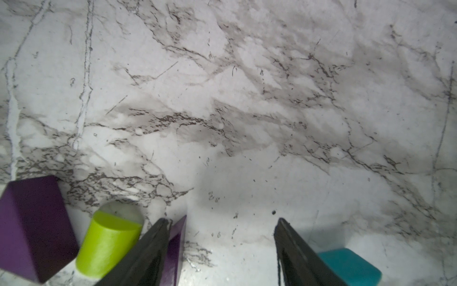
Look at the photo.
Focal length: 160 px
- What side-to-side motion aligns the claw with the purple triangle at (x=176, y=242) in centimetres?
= left by 3.1
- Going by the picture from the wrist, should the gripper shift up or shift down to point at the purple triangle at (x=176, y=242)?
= down
